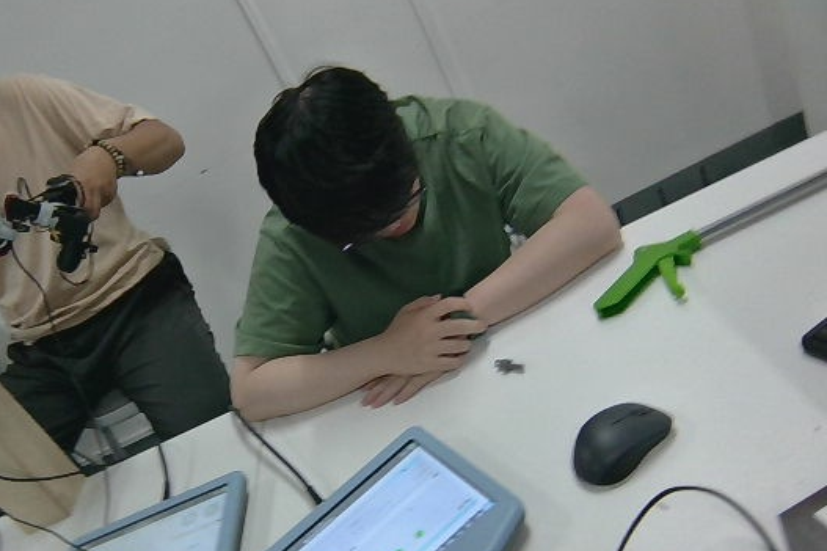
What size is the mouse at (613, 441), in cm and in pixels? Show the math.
Actual size: about 10.1 cm
Edges: (579, 477), (648, 407)
Apparent size = sqrt((648 - 579)^2 + (477 - 407)^2) = 98 px
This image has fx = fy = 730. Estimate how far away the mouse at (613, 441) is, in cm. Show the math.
Distance from the camera = focal length * actual size / apparent size = 730 * 10.1 / 98 = 75.2 cm
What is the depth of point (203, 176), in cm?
226.8
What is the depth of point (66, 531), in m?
1.160
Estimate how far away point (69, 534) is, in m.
1.149
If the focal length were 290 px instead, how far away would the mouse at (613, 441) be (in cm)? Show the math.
Distance from the camera = focal length * actual size / apparent size = 290 * 10.1 / 98 = 29.9 cm
